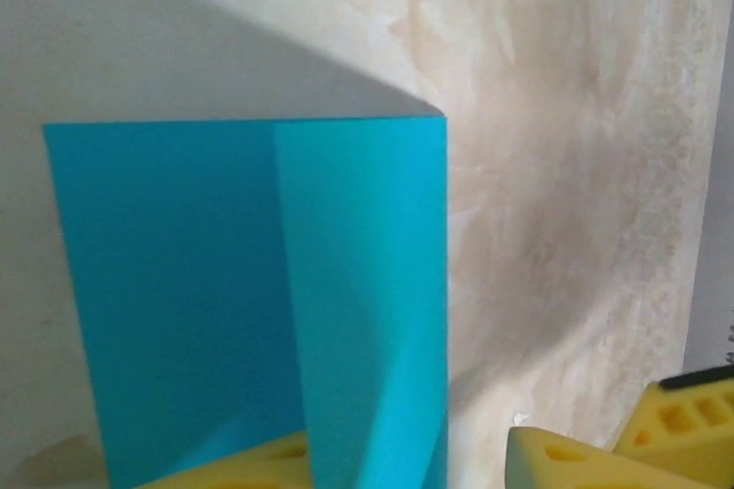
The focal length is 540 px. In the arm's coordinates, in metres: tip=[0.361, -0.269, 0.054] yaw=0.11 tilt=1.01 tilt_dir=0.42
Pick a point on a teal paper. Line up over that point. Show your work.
Teal paper: pixel (192, 220)
Going straight down, the gripper lands at: (291, 401)
Error right in the picture ≈ -0.019 m
Error up in the picture ≈ 0.040 m
Picture right, in the arm's axes = (cos(yaw), sin(yaw)) = (cos(0.11), sin(0.11)) = (0.994, 0.110)
Picture up, in the arm's axes = (-sin(yaw), cos(yaw)) = (-0.110, 0.994)
Move = error right * picture right + error up * picture up = -0.019 * (0.994, 0.110) + 0.040 * (-0.110, 0.994) = (-0.023, 0.038) m
Target = tip + move = (0.361, -0.269) + (-0.023, 0.038) = (0.338, -0.231) m
Length of the move = sqrt((-0.023)^2 + 0.038^2) = 0.044 m
Lined up before moving (within 0.02 m)? 0.044 >= 0.02, so no
